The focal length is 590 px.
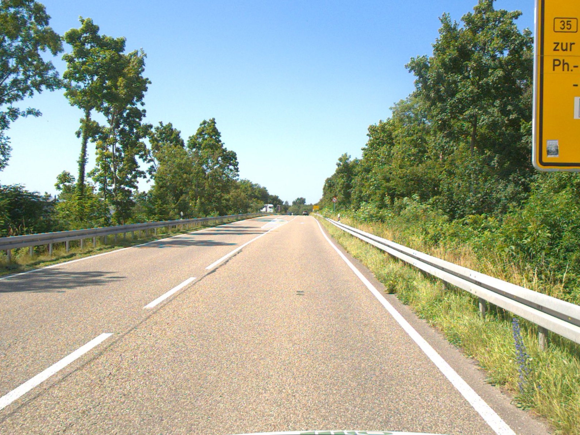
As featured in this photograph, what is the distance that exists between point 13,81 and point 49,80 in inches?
56.4

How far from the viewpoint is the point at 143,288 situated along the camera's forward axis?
37.8 feet

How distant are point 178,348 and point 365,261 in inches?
414

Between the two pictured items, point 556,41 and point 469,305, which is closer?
point 556,41

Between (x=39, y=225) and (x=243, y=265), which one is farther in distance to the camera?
(x=39, y=225)

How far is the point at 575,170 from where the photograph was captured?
24.5ft

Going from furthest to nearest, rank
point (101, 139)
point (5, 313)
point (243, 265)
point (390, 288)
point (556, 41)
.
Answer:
point (101, 139)
point (243, 265)
point (390, 288)
point (5, 313)
point (556, 41)

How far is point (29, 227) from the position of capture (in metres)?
23.6

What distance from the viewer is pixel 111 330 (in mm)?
7549

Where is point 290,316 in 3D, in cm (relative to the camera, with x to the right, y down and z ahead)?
(1, 138, 855)

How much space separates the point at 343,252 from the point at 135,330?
14.3 meters

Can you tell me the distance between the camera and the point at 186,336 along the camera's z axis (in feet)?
23.5

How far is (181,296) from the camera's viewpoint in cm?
1045

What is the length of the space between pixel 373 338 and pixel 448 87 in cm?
3031

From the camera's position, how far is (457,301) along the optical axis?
8.05 m

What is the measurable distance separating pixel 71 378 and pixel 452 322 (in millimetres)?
4609

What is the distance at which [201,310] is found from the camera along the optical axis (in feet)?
29.4

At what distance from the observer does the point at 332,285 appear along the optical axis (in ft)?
39.7

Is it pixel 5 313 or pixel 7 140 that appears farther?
pixel 7 140

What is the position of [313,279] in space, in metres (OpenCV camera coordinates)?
(0.53, 1.33, 13.15)

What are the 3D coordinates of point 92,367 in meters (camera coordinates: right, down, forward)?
(-1.94, 1.41, 5.87)

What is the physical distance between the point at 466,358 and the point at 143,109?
4727 centimetres

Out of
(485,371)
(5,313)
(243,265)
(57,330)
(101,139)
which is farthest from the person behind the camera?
(101,139)
